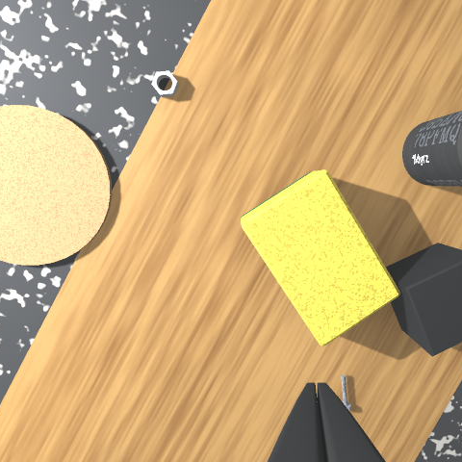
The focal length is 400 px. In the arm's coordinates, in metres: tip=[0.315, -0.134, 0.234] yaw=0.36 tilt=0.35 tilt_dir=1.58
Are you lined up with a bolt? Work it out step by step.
Bolt: pixel (345, 393)
Where the gripper would land: (274, 283)
Error right in the picture: about 0.047 m
Error up in the picture: about -0.079 m
Picture right, in the arm's axes = (cos(yaw), sin(yaw)) = (cos(0.36), sin(0.36)) = (0.936, 0.352)
Picture up, in the arm's axes = (-sin(yaw), cos(yaw)) = (-0.352, 0.936)
Move = error right * picture right + error up * picture up = 0.047 * (0.936, 0.352) + (-0.079) * (-0.352, 0.936) = (0.072, -0.057) m
Target = tip + move = (0.315, -0.134) + (0.072, -0.057) = (0.387, -0.191) m
Length of the move = sqrt(0.072^2 + (-0.057)^2) = 0.092 m
Lined up (within 0.02 m)? 0.092 >= 0.02, so no
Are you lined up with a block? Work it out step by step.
Block: pixel (442, 297)
Where the gripper would land: (274, 283)
Error right in the picture: about 0.092 m
Error up in the picture: about -0.002 m
Picture right, in the arm's axes = (cos(yaw), sin(yaw)) = (cos(0.36), sin(0.36)) = (0.936, 0.352)
Picture up, in the arm's axes = (-sin(yaw), cos(yaw)) = (-0.352, 0.936)
Move = error right * picture right + error up * picture up = 0.092 * (0.936, 0.352) + (-0.002) * (-0.352, 0.936) = (0.087, 0.031) m
Target = tip + move = (0.315, -0.134) + (0.087, 0.031) = (0.402, -0.103) m
Length of the move = sqrt(0.087^2 + 0.031^2) = 0.092 m
Lined up (within 0.02 m)? 0.092 >= 0.02, so no
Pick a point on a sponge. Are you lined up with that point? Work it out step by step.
Sponge: pixel (320, 255)
Where the gripper would land: (274, 283)
Error right in the picture: about 0.023 m
Error up in the picture: about 0.024 m
Picture right, in the arm's axes = (cos(yaw), sin(yaw)) = (cos(0.36), sin(0.36)) = (0.936, 0.352)
Picture up, in the arm's axes = (-sin(yaw), cos(yaw)) = (-0.352, 0.936)
Move = error right * picture right + error up * picture up = 0.023 * (0.936, 0.352) + 0.024 * (-0.352, 0.936) = (0.013, 0.031) m
Target = tip + move = (0.315, -0.134) + (0.013, 0.031) = (0.328, -0.103) m
Length of the move = sqrt(0.013^2 + 0.031^2) = 0.034 m
Lined up (within 0.02 m)? 0.034 >= 0.02, so no
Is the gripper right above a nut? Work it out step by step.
Nut: pixel (159, 78)
Where the gripper would land: (274, 283)
Error right in the picture: about -0.066 m
Error up in the picture: about 0.126 m
Picture right, in the arm's axes = (cos(yaw), sin(yaw)) = (cos(0.36), sin(0.36)) = (0.936, 0.352)
Picture up, in the arm's axes = (-sin(yaw), cos(yaw)) = (-0.352, 0.936)
Move = error right * picture right + error up * picture up = -0.066 * (0.936, 0.352) + 0.126 * (-0.352, 0.936) = (-0.106, 0.095) m
Target = tip + move = (0.315, -0.134) + (-0.106, 0.095) = (0.209, -0.039) m
Length of the move = sqrt((-0.106)^2 + 0.095^2) = 0.142 m
Lined up (within 0.02 m)? 0.142 >= 0.02, so no
